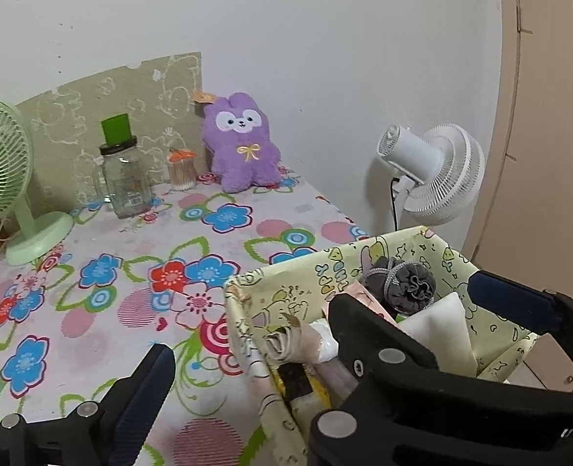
From where the picture was taken, pixel x=227, y=364 is about 260 mm away.
Pixel x=473, y=333 appears at a camera distance of 217 mm.
Seen from the camera, pixel x=166, y=142 lies at a depth of 616 mm.
